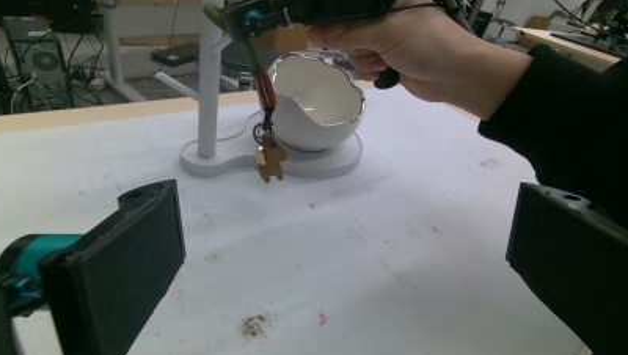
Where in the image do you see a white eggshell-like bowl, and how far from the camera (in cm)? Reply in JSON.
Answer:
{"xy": [319, 106], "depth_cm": 48.1}

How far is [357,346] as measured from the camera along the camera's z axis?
0.262 meters

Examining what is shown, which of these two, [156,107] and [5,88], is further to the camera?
[5,88]

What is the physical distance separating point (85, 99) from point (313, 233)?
1.736 meters

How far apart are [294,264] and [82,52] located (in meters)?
2.319

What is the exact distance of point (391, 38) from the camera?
245mm

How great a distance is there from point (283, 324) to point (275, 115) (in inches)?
9.34

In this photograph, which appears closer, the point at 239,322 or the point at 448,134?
the point at 239,322

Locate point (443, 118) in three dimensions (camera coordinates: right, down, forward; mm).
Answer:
(264, -120, 697)

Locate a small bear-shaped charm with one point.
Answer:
[269,161]

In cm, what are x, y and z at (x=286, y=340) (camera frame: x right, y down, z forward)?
(-2.1, 12.2, 25.4)

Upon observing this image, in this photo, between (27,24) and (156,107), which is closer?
(156,107)

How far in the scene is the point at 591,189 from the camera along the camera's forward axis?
0.801 feet

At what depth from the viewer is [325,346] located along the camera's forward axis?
257 mm

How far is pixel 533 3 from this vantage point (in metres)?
4.091

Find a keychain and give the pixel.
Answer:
(267, 121)

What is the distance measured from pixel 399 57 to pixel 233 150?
23.8 cm

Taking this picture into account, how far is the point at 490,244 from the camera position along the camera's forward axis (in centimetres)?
39.8

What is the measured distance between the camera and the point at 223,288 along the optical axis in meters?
0.277

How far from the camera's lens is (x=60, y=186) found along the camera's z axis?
0.327m
